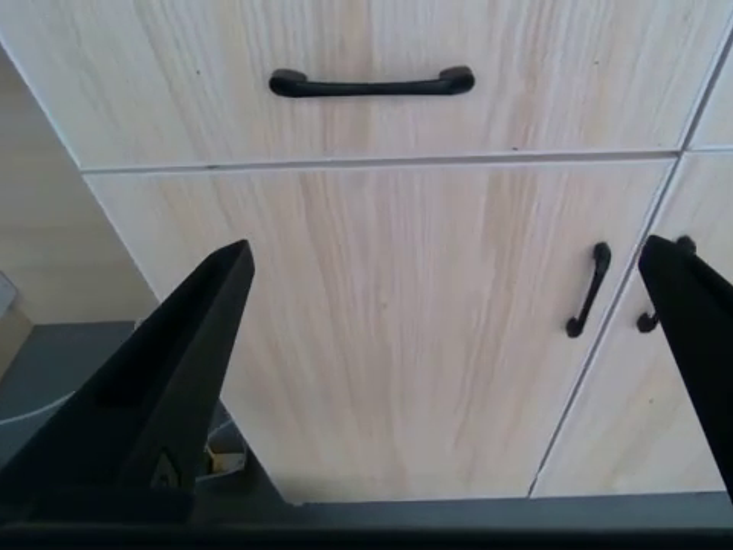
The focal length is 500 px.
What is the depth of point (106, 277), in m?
1.102
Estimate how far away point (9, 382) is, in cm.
112.1
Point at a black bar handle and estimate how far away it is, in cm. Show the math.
Position in the image: (290, 84)
Edges: (269, 84), (474, 80)
Size in pixels = sqrt((474 - 269)^2 + (84 - 80)^2) = 205 px
Real size ≈ 13.7 cm
Depth = focal length * real size / size in pixels = 500 * 13.7 / 205 = 33.4 cm
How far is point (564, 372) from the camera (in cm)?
68.0
